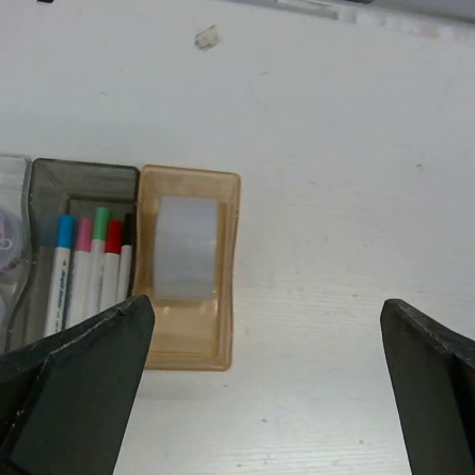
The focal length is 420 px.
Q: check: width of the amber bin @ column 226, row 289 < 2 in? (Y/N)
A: N.
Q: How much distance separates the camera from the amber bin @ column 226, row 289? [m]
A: Around 0.39 m.
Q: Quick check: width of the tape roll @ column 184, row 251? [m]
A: Around 0.04 m.
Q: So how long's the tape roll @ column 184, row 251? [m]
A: Around 0.08 m.
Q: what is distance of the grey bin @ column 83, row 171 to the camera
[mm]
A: Around 332 mm.
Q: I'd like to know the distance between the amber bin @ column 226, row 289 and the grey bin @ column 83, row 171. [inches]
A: Around 6 in.
